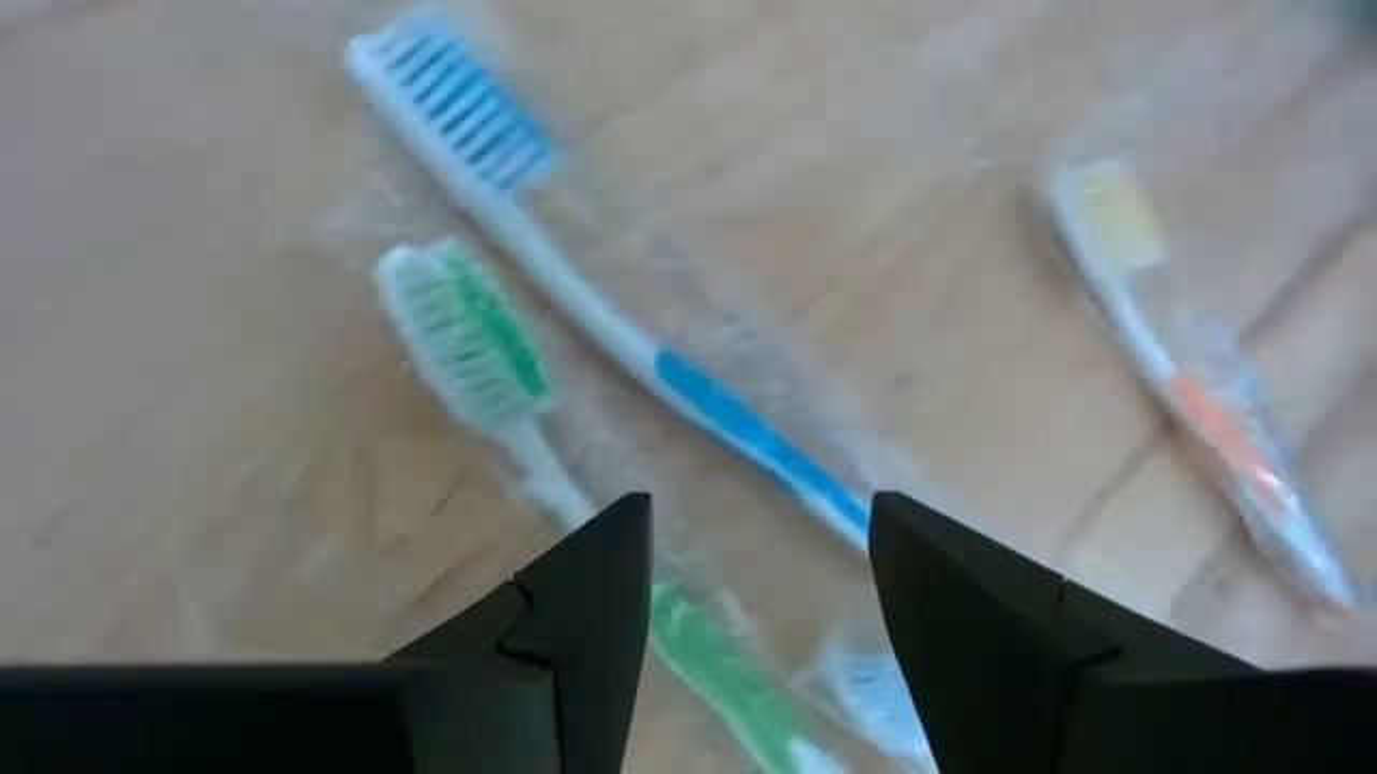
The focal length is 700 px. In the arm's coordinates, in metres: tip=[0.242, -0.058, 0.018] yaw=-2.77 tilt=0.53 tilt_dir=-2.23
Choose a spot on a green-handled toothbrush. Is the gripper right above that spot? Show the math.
Green-handled toothbrush: pixel (446, 308)
Spot straight below the gripper: (679, 480)
Offset right in the picture ≈ -0.043 m
Offset up in the picture ≈ 0.033 m
Picture right, in the arm's axes = (cos(yaw), sin(yaw)) = (cos(-2.77), sin(-2.77)) = (-0.932, -0.363)
Picture up, in the arm's axes = (-sin(yaw), cos(yaw)) = (0.363, -0.932)
Move = offset right * picture right + offset up * picture up = -0.043 * (-0.932, -0.363) + 0.033 * (0.363, -0.932) = (0.052, -0.015) m
Target = tip + move = (0.242, -0.058) + (0.052, -0.015) = (0.294, -0.073) m
Distance to move = sqrt(0.052^2 + (-0.015)^2) = 0.054 m
Lined up (within 0.02 m)? 0.054 >= 0.02, so no
